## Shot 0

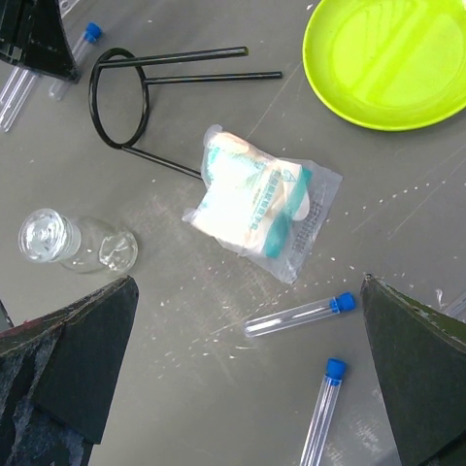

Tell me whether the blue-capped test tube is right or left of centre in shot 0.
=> right
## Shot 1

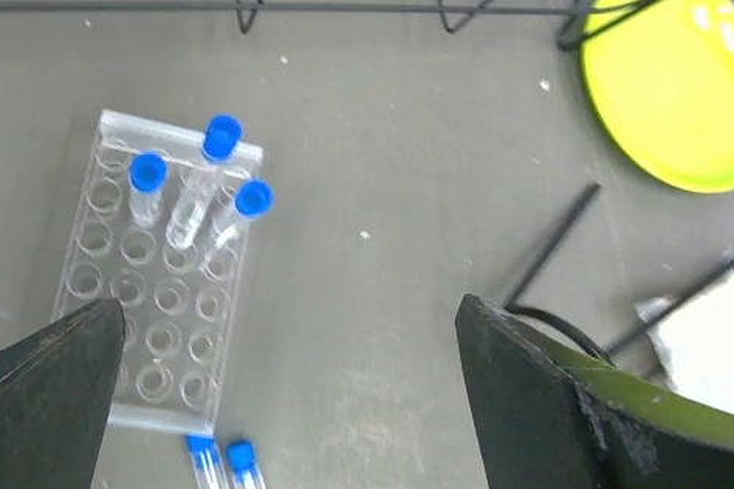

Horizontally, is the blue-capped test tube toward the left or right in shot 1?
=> left
